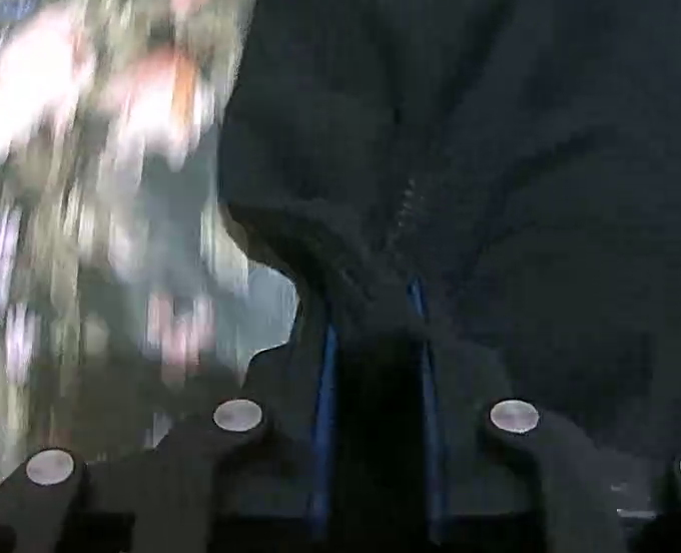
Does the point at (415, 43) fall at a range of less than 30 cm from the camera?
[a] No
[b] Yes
b
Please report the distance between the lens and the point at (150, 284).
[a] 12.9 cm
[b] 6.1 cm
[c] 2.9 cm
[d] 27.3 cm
a
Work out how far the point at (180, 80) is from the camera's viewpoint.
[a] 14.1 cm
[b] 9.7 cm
a
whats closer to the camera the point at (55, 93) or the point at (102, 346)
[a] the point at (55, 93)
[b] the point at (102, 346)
b
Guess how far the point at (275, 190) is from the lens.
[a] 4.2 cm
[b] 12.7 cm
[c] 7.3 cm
b
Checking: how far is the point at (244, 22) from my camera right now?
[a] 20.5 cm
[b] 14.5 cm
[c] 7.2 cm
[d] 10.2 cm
b
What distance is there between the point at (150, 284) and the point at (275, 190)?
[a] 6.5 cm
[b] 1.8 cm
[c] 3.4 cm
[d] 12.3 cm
c
